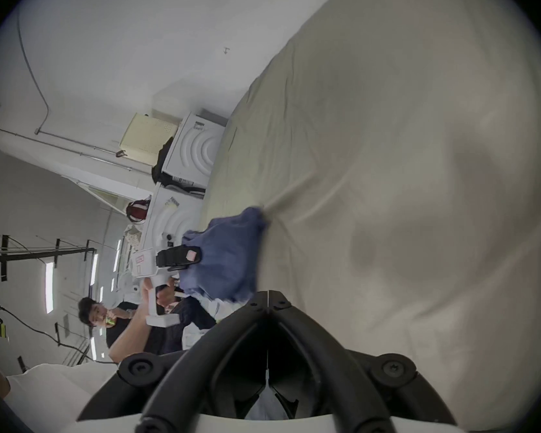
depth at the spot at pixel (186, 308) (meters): 1.160
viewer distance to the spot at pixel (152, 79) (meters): 0.988
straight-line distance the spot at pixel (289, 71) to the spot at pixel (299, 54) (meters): 0.078
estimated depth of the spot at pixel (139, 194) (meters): 1.865
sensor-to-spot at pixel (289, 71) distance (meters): 0.433
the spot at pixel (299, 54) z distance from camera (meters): 0.417
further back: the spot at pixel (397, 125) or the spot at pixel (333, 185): spot at pixel (333, 185)
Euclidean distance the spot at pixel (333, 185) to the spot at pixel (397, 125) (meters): 0.100
